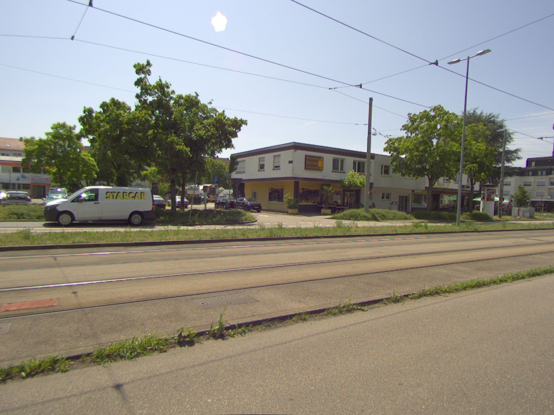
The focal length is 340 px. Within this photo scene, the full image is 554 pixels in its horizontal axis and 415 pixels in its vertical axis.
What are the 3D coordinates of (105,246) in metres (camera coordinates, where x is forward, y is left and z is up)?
(9.34, 4.85, -1.06)

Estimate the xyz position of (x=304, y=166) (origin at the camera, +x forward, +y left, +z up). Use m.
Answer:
(35.70, -2.85, 4.12)

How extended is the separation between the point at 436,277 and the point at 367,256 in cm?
259

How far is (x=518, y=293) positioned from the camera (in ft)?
21.4

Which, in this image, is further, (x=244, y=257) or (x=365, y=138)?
(x=365, y=138)

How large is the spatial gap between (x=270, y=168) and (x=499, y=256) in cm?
2858

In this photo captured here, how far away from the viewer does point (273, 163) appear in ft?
123

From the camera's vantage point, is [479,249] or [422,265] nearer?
[422,265]

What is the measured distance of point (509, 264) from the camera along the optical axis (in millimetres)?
9367

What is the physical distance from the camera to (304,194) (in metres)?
47.5

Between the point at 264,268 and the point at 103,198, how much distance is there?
12066 mm

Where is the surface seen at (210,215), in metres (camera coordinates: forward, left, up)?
(20.77, 4.14, -0.50)

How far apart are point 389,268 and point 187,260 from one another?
4.84 metres

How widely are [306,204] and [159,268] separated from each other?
3205 centimetres

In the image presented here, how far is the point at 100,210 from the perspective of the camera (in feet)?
53.4

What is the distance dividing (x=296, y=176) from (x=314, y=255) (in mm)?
25980

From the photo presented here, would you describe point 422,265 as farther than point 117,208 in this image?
No

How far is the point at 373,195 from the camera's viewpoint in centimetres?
4459

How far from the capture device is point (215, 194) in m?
68.1

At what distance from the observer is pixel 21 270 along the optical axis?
6496 millimetres

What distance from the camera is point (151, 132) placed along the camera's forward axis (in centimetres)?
2173

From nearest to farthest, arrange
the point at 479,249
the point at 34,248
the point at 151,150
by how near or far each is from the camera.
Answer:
the point at 34,248, the point at 479,249, the point at 151,150

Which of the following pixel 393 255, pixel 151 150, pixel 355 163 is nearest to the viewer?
pixel 393 255
